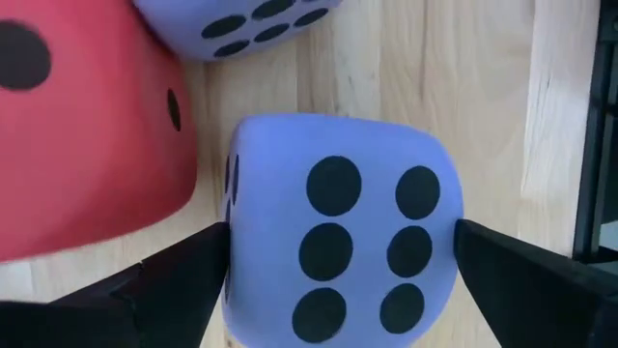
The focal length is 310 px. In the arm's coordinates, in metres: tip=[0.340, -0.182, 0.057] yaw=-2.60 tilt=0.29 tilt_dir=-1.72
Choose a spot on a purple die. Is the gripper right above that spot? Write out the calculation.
Purple die: pixel (344, 206)
Spot straight below the gripper: (340, 231)
Offset right in the image ~ -0.001 m
Offset up in the image ~ 0.010 m
Image right, in the arm's axes = (cos(yaw), sin(yaw)) = (cos(-2.60), sin(-2.60)) = (-0.857, -0.516)
Image up, in the arm's axes = (-sin(yaw), cos(yaw)) = (0.516, -0.857)
Move = offset right * image right + offset up * image up = -0.001 * (-0.857, -0.516) + 0.010 * (0.516, -0.857) = (0.006, -0.008) m
Target = tip + move = (0.340, -0.182) + (0.006, -0.008) = (0.346, -0.190) m
Distance to move = sqrt(0.006**2 + (-0.008)**2) = 0.010 m
Lined up (within 0.02 m)? 0.010 < 0.02, so yes
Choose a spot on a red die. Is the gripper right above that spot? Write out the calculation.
Red die: pixel (98, 130)
Spot straight below the gripper: (340, 231)
Offset right in the image ~ -0.065 m
Offset up in the image ~ 0.035 m
Image right, in the arm's axes = (cos(yaw), sin(yaw)) = (cos(-2.60), sin(-2.60)) = (-0.857, -0.516)
Image up, in the arm's axes = (-sin(yaw), cos(yaw)) = (0.516, -0.857)
Move = offset right * image right + offset up * image up = -0.065 * (-0.857, -0.516) + 0.035 * (0.516, -0.857) = (0.074, 0.004) m
Target = tip + move = (0.340, -0.182) + (0.074, 0.004) = (0.414, -0.178) m
Distance to move = sqrt(0.074**2 + 0.004**2) = 0.074 m
Lined up (within 0.02 m)? 0.074 >= 0.02, so no
